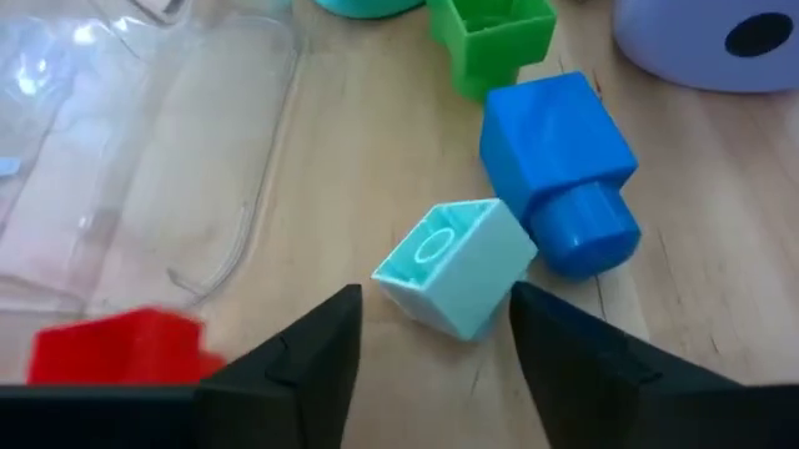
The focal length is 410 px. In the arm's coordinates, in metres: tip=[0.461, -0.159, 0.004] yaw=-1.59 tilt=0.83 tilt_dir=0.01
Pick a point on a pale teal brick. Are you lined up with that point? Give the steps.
Pale teal brick: pixel (456, 267)
Where the gripper would land, going straight down: (440, 299)
Gap right in the picture ≈ 0.004 m
Gap up in the picture ≈ 0.003 m
Picture right, in the arm's axes = (cos(yaw), sin(yaw)) = (cos(-1.59), sin(-1.59)) = (-0.019, -1.000)
Picture up, in the arm's axes = (-sin(yaw), cos(yaw)) = (1.000, -0.019)
Move = gap right · picture right + gap up · picture up = 0.004 · (-0.019, -1.000) + 0.003 · (1.000, -0.019) = (0.003, -0.004) m
New position = tip + move = (0.461, -0.159) + (0.003, -0.004) = (0.464, -0.163) m
Length of the move = √(0.003² + (-0.004)²) = 0.005 m
Lined up (within 0.02 m)? 0.005 < 0.02, so yes
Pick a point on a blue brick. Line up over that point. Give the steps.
Blue brick: pixel (562, 168)
Where the gripper would land, going straight down: (440, 299)
Gap right in the picture ≈ 0.034 m
Gap up in the picture ≈ 0.032 m
Picture right, in the arm's axes = (cos(yaw), sin(yaw)) = (cos(-1.59), sin(-1.59)) = (-0.019, -1.000)
Picture up, in the arm's axes = (-sin(yaw), cos(yaw)) = (1.000, -0.019)
Move = gap right · picture right + gap up · picture up = 0.034 · (-0.019, -1.000) + 0.032 · (1.000, -0.019) = (0.031, -0.035) m
New position = tip + move = (0.461, -0.159) + (0.031, -0.035) = (0.492, -0.194) m
Length of the move = √(0.031² + (-0.035)²) = 0.047 m
Lined up before the move (within 0.02 m)? 0.047 ≥ 0.02, so no
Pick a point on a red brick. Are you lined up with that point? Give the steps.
Red brick: pixel (119, 349)
Where the gripper would land, going straight down: (440, 299)
Gap right in the picture ≈ -0.072 m
Gap up in the picture ≈ -0.017 m
Picture right, in the arm's axes = (cos(yaw), sin(yaw)) = (cos(-1.59), sin(-1.59)) = (-0.019, -1.000)
Picture up, in the arm's axes = (-sin(yaw), cos(yaw)) = (1.000, -0.019)
Move = gap right · picture right + gap up · picture up = -0.072 · (-0.019, -1.000) + (-0.017) · (1.000, -0.019) = (-0.016, 0.072) m
New position = tip + move = (0.461, -0.159) + (-0.016, 0.072) = (0.445, -0.087) m
Length of the move = √((-0.016)² + 0.072²) = 0.074 m
Lined up (within 0.02 m)? 0.074 ≥ 0.02, so no
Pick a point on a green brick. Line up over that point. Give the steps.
Green brick: pixel (493, 31)
Where the gripper would land, going straight down: (440, 299)
Gap right in the picture ≈ 0.019 m
Gap up in the picture ≈ 0.078 m
Picture right, in the arm's axes = (cos(yaw), sin(yaw)) = (cos(-1.59), sin(-1.59)) = (-0.019, -1.000)
Picture up, in the arm's axes = (-sin(yaw), cos(yaw)) = (1.000, -0.019)
Move = gap right · picture right + gap up · picture up = 0.019 · (-0.019, -1.000) + 0.078 · (1.000, -0.019) = (0.078, -0.020) m
New position = tip + move = (0.461, -0.159) + (0.078, -0.020) = (0.539, -0.179) m
Length of the move = √(0.078² + (-0.020)²) = 0.081 m
Lined up before the move (within 0.02 m)? 0.081 ≥ 0.02, so no
